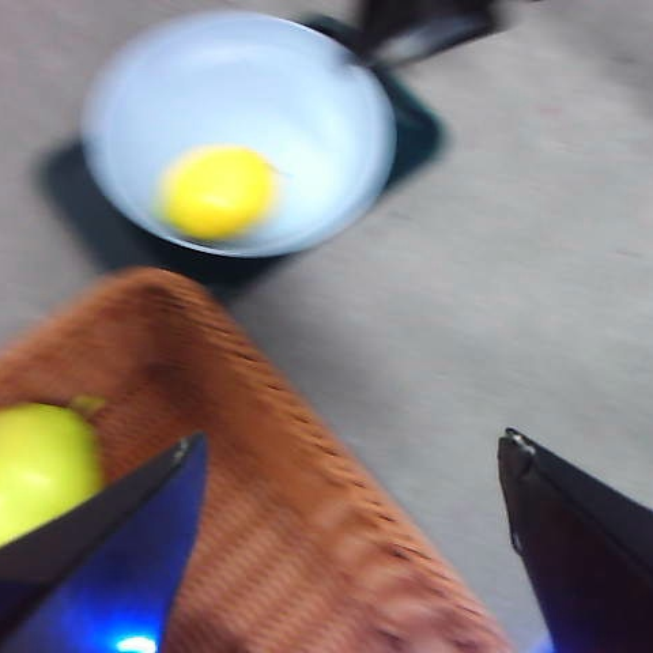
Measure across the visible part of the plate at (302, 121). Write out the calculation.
Real size ≈ 24.1 cm
Edge pixels: (88, 96), (389, 172)
Apparent size = √((389 − 88)² + (172 − 96)²) = 310 px
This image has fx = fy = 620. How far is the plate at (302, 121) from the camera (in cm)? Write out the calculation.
Distance = focal length × real size / apparent size = 620 × 24.1 / 310 = 48.2 cm
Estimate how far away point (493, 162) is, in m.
0.476
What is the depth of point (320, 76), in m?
0.484
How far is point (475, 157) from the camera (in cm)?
47.8
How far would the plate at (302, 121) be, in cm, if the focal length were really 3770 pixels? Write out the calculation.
Distance = focal length × real size / apparent size = 3770 × 24.1 / 310 = 293.1 cm
